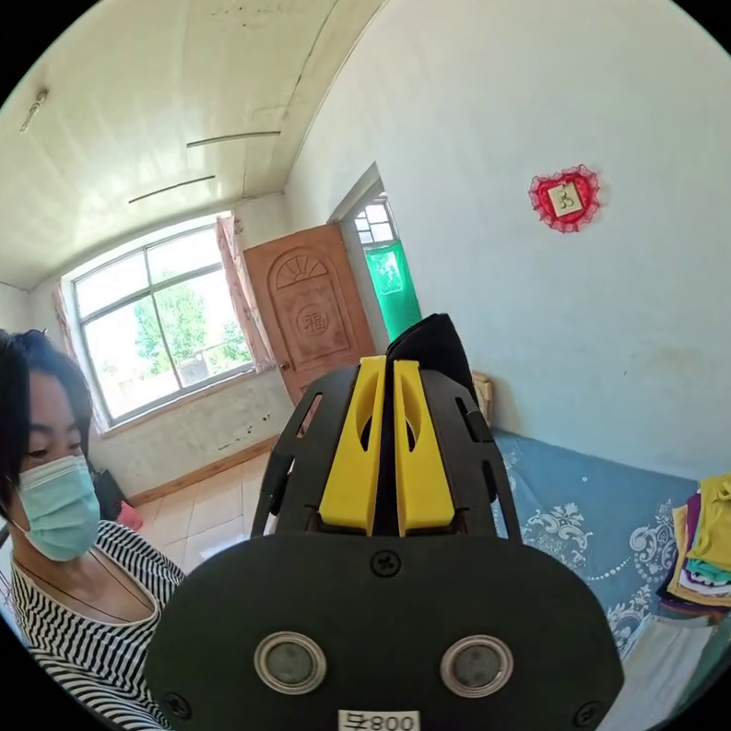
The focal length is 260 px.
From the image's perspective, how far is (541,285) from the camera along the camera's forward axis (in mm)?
804

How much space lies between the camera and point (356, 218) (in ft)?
6.924

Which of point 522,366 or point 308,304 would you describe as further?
point 308,304

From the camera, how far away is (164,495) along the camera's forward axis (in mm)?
2574

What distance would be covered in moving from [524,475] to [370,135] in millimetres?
2018

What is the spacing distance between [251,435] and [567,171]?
11.721ft

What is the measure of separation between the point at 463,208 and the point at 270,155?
2.364 meters

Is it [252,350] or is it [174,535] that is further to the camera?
[252,350]

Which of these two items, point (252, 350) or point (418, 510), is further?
point (252, 350)

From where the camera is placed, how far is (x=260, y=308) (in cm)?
216.5

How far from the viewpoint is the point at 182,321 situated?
281.8 cm

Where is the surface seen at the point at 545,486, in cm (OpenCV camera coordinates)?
(67.3, 45.9, 77.0)

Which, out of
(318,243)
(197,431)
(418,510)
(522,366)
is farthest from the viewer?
(197,431)

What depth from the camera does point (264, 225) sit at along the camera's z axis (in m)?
2.937

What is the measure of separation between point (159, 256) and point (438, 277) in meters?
3.524

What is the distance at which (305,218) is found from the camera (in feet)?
8.444

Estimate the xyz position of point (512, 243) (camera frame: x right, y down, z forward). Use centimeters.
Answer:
(56.8, -47.7, 84.4)

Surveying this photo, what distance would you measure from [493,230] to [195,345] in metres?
3.351

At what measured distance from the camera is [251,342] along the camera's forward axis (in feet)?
9.324

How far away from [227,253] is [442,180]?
2.668m

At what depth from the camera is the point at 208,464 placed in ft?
9.337

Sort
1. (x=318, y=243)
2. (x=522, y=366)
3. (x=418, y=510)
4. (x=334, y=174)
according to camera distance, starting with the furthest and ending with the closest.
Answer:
(x=318, y=243) → (x=334, y=174) → (x=522, y=366) → (x=418, y=510)

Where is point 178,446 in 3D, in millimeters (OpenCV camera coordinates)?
(-2375, 1008, 2709)
